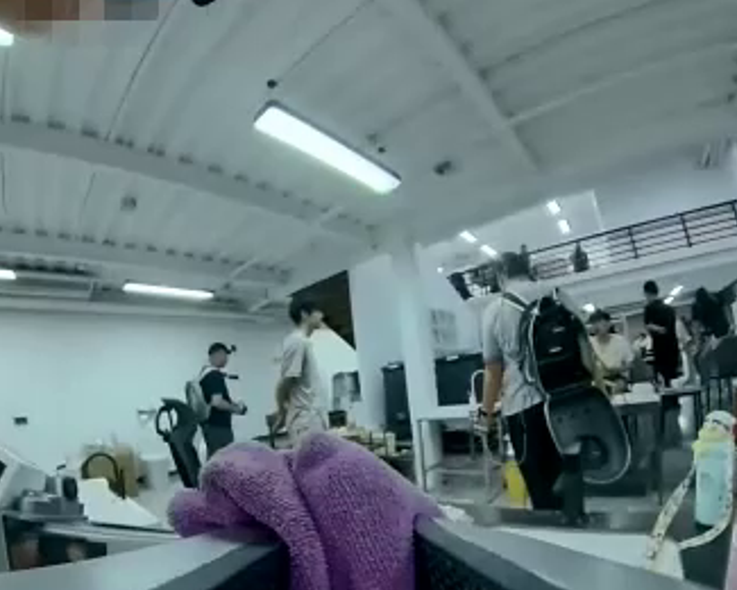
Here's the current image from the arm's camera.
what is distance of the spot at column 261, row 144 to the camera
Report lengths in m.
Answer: 2.388 m
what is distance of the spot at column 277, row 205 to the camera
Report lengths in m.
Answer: 3.032 m
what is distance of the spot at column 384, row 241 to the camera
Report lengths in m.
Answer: 3.922 m
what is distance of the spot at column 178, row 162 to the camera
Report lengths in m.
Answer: 2.344 m
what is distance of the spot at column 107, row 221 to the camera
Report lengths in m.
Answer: 2.842 m
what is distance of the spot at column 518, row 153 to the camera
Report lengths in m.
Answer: 2.538 m
